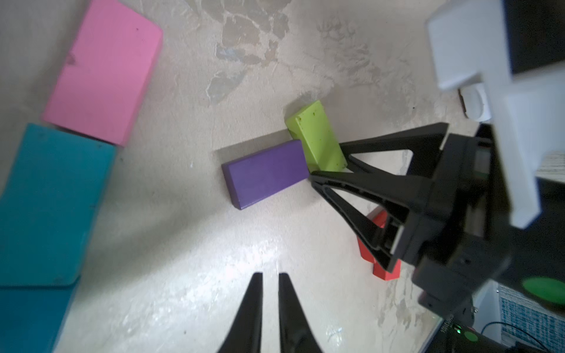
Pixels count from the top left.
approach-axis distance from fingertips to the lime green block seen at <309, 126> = 0.088 m
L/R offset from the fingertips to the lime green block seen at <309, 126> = right: 0.027 m
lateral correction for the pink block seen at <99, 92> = left
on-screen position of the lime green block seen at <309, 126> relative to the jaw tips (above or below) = above
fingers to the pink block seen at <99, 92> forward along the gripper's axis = 0.031 m
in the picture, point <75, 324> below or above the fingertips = below
